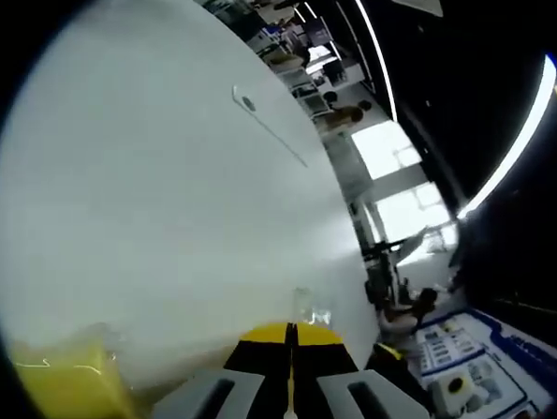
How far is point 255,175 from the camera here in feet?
0.91

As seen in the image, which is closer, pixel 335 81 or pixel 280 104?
pixel 280 104

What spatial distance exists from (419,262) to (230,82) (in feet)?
15.18

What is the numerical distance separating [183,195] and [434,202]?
5.11 m

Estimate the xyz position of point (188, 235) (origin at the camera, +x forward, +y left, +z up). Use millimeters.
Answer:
(148, 73, -20)

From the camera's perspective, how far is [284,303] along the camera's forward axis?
21.6cm

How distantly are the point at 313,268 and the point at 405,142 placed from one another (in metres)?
5.35

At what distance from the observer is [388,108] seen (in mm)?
4396

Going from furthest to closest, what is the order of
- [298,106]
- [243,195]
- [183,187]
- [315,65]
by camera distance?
[315,65] → [298,106] → [243,195] → [183,187]

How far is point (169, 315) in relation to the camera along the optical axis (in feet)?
0.34

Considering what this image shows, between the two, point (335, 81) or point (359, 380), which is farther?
point (335, 81)

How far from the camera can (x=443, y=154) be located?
2988mm

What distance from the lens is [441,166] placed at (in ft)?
10.21

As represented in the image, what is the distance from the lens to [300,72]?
215.7 centimetres

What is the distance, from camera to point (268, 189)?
0.29 metres

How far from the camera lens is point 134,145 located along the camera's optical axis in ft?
0.41

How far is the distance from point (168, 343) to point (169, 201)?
4.20 inches

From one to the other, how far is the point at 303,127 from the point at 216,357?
2.656 ft

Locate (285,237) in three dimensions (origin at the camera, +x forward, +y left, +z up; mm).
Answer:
(280, -9, -40)

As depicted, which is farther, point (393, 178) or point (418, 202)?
point (393, 178)

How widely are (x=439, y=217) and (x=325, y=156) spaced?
14.301ft

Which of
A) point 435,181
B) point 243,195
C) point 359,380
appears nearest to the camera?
point 359,380

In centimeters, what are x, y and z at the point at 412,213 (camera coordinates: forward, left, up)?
(388.2, -310.6, -1.3)
